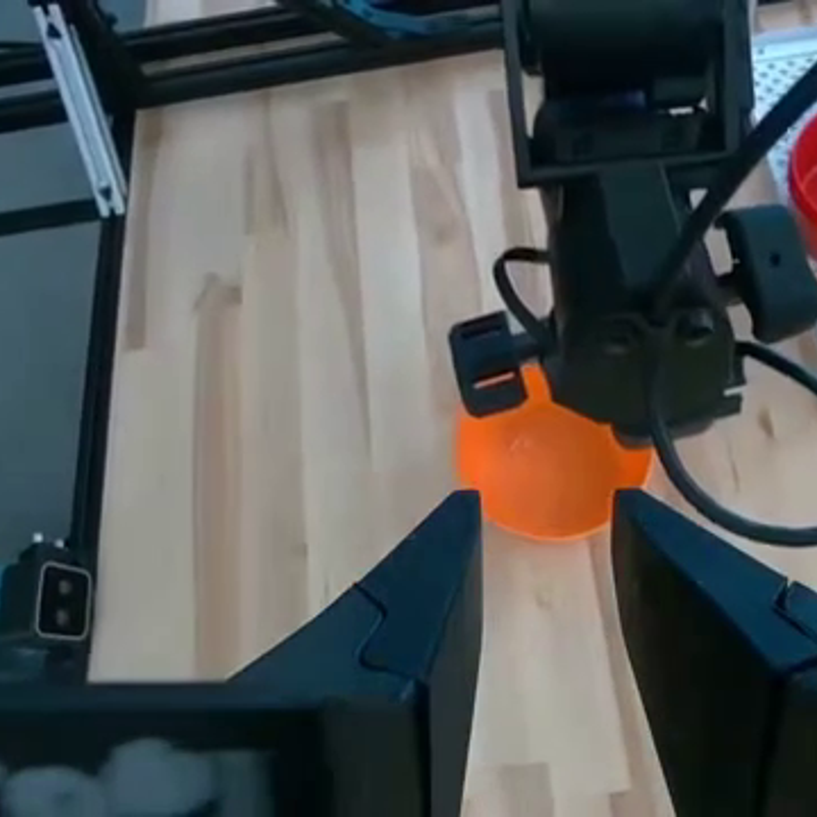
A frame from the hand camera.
### How close are the fingertips to the orange mini bowl at pixel (545, 464), distance-wise? Use a full sentence.
Distance from the claw tips to the orange mini bowl at pixel (545, 464) is estimated at 37.3cm.

